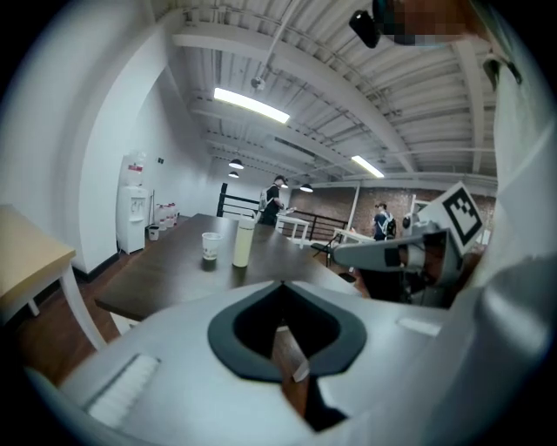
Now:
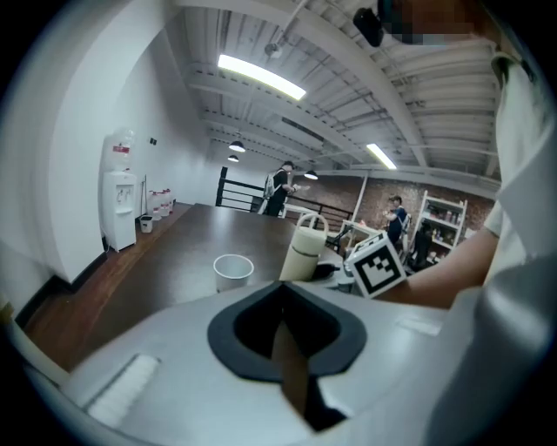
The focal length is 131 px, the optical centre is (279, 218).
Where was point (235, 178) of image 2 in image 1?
[234, 193]
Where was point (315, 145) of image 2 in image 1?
[308, 160]
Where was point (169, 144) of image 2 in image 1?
[175, 162]
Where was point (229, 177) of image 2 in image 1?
[229, 192]
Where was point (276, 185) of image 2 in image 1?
[268, 199]
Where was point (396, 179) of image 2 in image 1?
[387, 187]
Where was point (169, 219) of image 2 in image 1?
[173, 229]
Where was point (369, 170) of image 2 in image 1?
[360, 180]
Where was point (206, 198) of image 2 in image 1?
[208, 210]
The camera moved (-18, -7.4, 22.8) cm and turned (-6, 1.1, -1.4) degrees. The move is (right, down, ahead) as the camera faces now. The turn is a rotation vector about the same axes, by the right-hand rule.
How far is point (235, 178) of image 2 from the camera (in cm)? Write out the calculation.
In image 1: (234, 193)
Lens distortion: small
Corrected for the turn = (234, 193) rotated by (6, -1.1, 1.4) degrees = (231, 177)
Disparity in x = 231 − 235 = -4 px, too small to triangulate
Estimated depth ≈ 535.5 cm
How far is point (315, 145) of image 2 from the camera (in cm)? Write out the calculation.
In image 1: (308, 160)
Lens distortion: too large to triangulate
Estimated depth ≈ 349.2 cm
